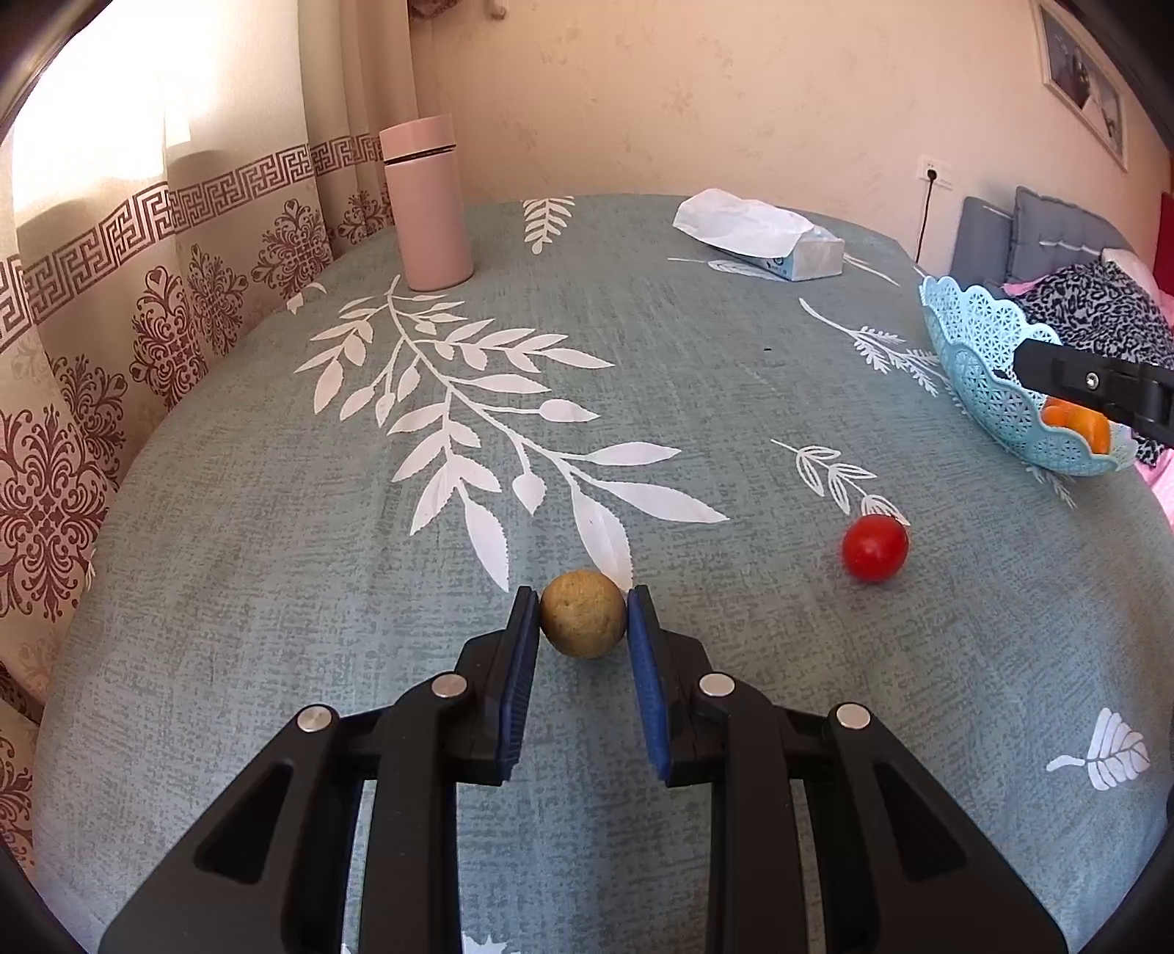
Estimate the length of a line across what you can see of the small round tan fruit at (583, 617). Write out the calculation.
Real size ≈ 2.4 cm
Opposite edges: (583, 569), (583, 658)
Apparent size = 658 - 569 = 89 px
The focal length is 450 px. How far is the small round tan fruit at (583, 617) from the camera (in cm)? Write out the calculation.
Distance from the camera = focal length * real size / apparent size = 450 * 2.4 / 89 = 12.1 cm
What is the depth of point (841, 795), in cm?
5.0
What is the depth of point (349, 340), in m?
0.28
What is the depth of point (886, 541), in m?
0.13
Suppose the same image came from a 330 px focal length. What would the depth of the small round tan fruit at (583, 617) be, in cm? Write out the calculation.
Distance from the camera = focal length * real size / apparent size = 330 * 2.4 / 89 = 8.9 cm
